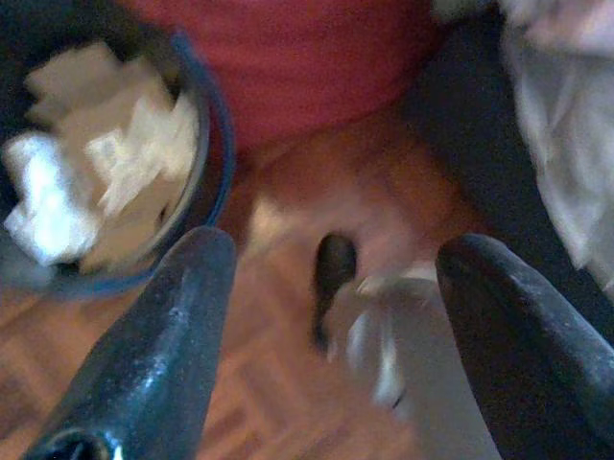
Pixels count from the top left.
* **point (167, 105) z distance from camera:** 46.1 centimeters.
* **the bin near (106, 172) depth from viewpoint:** 48.7 centimeters.
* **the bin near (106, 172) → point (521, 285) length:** 51.4 centimeters.
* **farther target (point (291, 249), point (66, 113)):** Point (291, 249).
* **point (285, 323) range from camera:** 63.5 centimeters.
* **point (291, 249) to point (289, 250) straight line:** 0.4 centimeters.
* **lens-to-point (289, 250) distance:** 64.1 centimeters.
